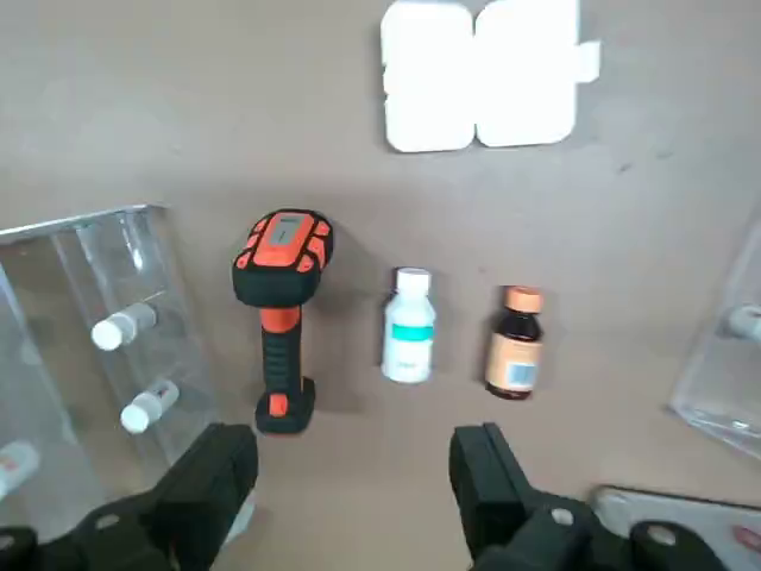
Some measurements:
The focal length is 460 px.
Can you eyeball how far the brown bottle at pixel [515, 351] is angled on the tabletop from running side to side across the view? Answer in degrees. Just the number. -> 85
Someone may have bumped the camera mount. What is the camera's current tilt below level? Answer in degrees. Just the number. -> 75
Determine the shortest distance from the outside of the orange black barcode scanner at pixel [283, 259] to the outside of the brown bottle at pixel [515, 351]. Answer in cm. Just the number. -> 15.6
